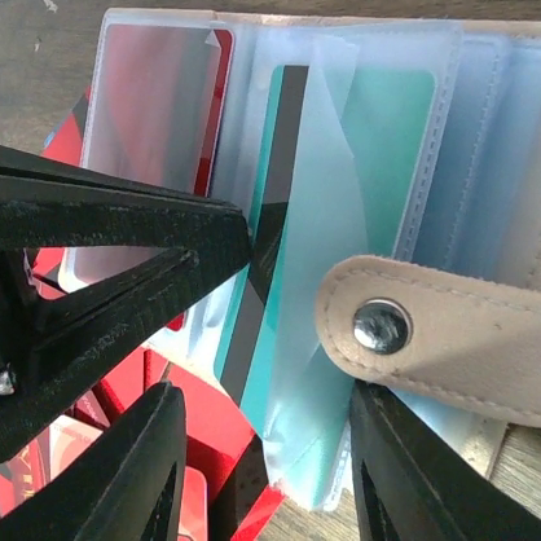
Would you be wrong to say the red card at (158, 101) is in neither the centre nor the left of the picture?
(A) no (B) yes
(B) yes
Moving straight at a fixed speed, which of the red card at (158, 101) or the snap strap at (457, 328) would take the camera fewer seconds to touch?
(A) the snap strap (B) the red card
(A) the snap strap
To give the snap strap at (457, 328) more sideways clearance from the red card at (158, 101), which way should the snap strap at (457, 328) be slid in the image, left or right?
(A) right (B) left
(A) right
Suppose a laser rangefinder on the camera measures both. Which reflection returns sooner, the snap strap at (457, 328) or the red card at (158, 101)?
(A) the snap strap (B) the red card
(A) the snap strap
If this photo were rotated 180 degrees, would the snap strap at (457, 328) end up left of centre?
(A) no (B) yes
(B) yes
